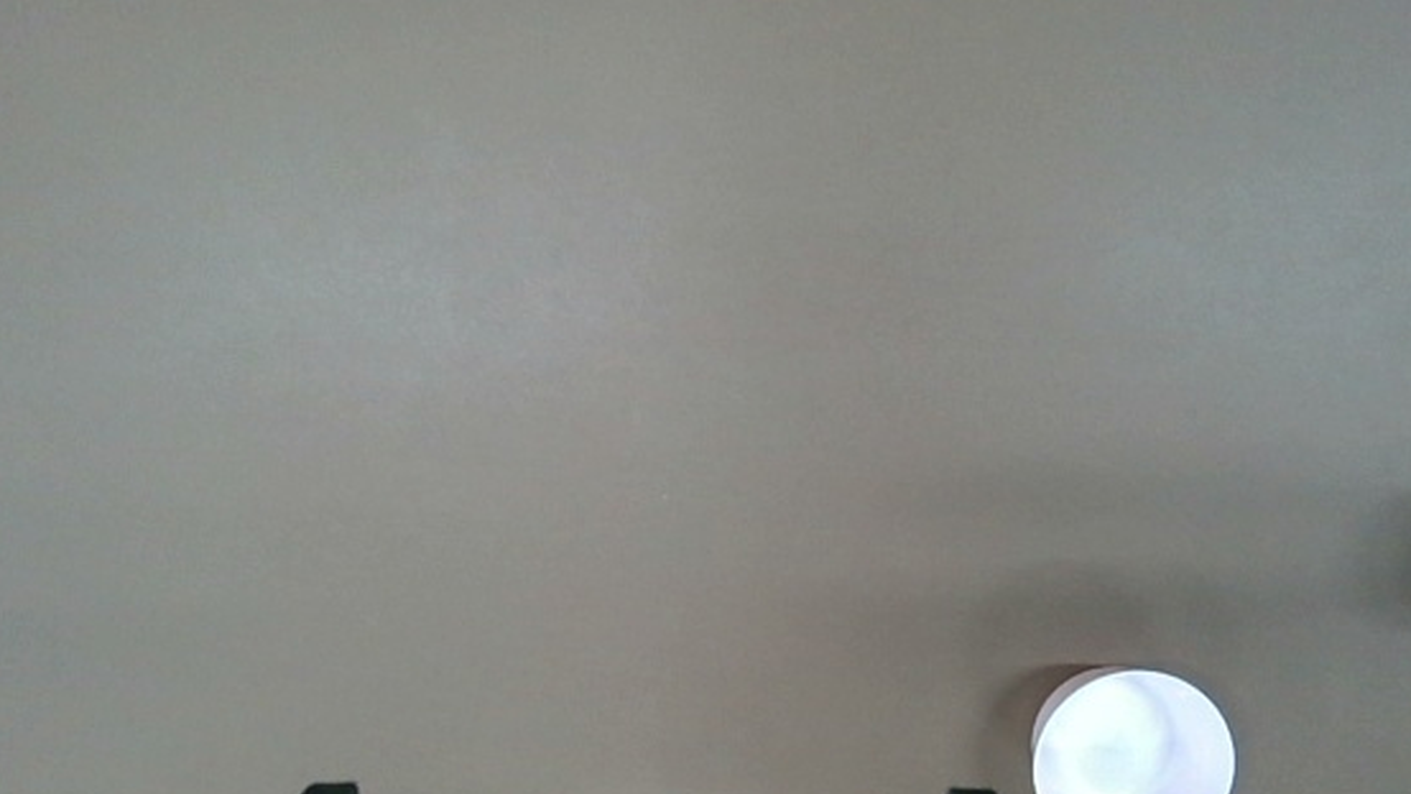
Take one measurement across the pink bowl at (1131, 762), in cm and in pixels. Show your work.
True size ≈ 11.9 cm
Opposite edges: (1032, 765), (1236, 765)
Apparent size = 1236 − 1032 = 204 px
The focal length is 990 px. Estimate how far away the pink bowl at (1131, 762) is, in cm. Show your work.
Depth = focal length × true size ÷ apparent size = 990 × 11.9 ÷ 204 = 57.8 cm
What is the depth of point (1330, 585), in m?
0.61
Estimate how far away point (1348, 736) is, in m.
0.62
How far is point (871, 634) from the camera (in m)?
0.62
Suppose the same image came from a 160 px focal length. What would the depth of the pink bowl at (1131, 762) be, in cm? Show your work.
Depth = focal length × true size ÷ apparent size = 160 × 11.9 ÷ 204 = 9.3 cm
